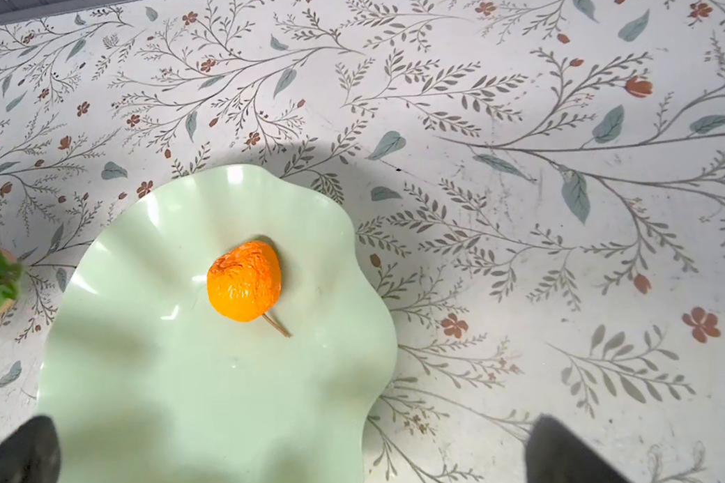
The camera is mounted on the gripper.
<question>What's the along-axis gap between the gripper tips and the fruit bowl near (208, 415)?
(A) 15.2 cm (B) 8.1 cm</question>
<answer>(A) 15.2 cm</answer>
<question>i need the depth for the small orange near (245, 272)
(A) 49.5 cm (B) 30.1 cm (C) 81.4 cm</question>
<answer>(B) 30.1 cm</answer>
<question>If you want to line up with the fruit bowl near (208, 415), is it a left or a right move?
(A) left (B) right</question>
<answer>(A) left</answer>
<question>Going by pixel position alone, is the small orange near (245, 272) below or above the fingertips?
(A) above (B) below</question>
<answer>(A) above</answer>
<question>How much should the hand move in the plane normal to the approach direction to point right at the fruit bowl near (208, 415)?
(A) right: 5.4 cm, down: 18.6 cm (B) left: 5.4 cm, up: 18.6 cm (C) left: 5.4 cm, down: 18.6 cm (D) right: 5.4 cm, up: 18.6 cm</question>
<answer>(C) left: 5.4 cm, down: 18.6 cm</answer>
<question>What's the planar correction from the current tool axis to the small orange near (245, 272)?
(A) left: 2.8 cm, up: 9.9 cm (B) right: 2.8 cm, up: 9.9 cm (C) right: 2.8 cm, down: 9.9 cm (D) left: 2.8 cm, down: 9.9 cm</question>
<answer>(D) left: 2.8 cm, down: 9.9 cm</answer>
